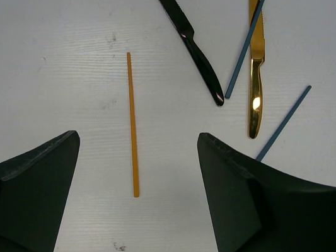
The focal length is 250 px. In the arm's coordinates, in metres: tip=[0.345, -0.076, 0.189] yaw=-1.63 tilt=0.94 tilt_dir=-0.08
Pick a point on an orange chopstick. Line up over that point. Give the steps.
Orange chopstick: at (132, 123)
Going straight down, the gripper lands at: (138, 130)
Error right in the image ≈ -0.009 m
Error up in the image ≈ 0.009 m
Image right, in the arm's axes = (cos(yaw), sin(yaw)) = (cos(-1.63), sin(-1.63)) = (-0.059, -0.998)
Image up, in the arm's axes = (-sin(yaw), cos(yaw)) = (0.998, -0.059)
Move = error right * image right + error up * image up = -0.009 * (-0.059, -0.998) + 0.009 * (0.998, -0.059) = (0.010, 0.008) m
Goal = tip + move = (0.345, -0.076) + (0.010, 0.008) = (0.355, -0.068) m
Length of the move = sqrt(0.010^2 + 0.008^2) = 0.013 m
Lined up already (within 0.02 m)? 0.013 < 0.02, so yes
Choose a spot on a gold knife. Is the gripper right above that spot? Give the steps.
Gold knife: at (255, 55)
Going straight down, the gripper lands at: (138, 130)
Error right in the image ≈ 0.152 m
Error up in the image ≈ 0.099 m
Image right, in the arm's axes = (cos(yaw), sin(yaw)) = (cos(-1.63), sin(-1.63)) = (-0.059, -0.998)
Image up, in the arm's axes = (-sin(yaw), cos(yaw)) = (0.998, -0.059)
Move = error right * image right + error up * image up = 0.152 * (-0.059, -0.998) + 0.099 * (0.998, -0.059) = (0.090, -0.158) m
Goal = tip + move = (0.345, -0.076) + (0.090, -0.158) = (0.435, -0.234) m
Length of the move = sqrt(0.090^2 + (-0.158)^2) = 0.182 m
Lined up (within 0.02 m)? 0.182 >= 0.02, so no
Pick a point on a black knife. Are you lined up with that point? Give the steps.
Black knife: at (182, 31)
Going straight down, the gripper lands at: (138, 130)
Error right in the image ≈ 0.056 m
Error up in the image ≈ 0.129 m
Image right, in the arm's axes = (cos(yaw), sin(yaw)) = (cos(-1.63), sin(-1.63)) = (-0.059, -0.998)
Image up, in the arm's axes = (-sin(yaw), cos(yaw)) = (0.998, -0.059)
Move = error right * image right + error up * image up = 0.056 * (-0.059, -0.998) + 0.129 * (0.998, -0.059) = (0.125, -0.063) m
Goal = tip + move = (0.345, -0.076) + (0.125, -0.063) = (0.470, -0.139) m
Length of the move = sqrt(0.125^2 + (-0.063)^2) = 0.140 m
Lined up (within 0.02 m)? 0.140 >= 0.02, so no
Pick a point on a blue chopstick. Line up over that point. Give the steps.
Blue chopstick: at (251, 29)
Going straight down, the gripper lands at: (138, 130)
Error right in the image ≈ 0.147 m
Error up in the image ≈ 0.132 m
Image right, in the arm's axes = (cos(yaw), sin(yaw)) = (cos(-1.63), sin(-1.63)) = (-0.059, -0.998)
Image up, in the arm's axes = (-sin(yaw), cos(yaw)) = (0.998, -0.059)
Move = error right * image right + error up * image up = 0.147 * (-0.059, -0.998) + 0.132 * (0.998, -0.059) = (0.123, -0.154) m
Goal = tip + move = (0.345, -0.076) + (0.123, -0.154) = (0.468, -0.230) m
Length of the move = sqrt(0.123^2 + (-0.154)^2) = 0.197 m
Lined up already (within 0.02 m)? 0.197 >= 0.02, so no
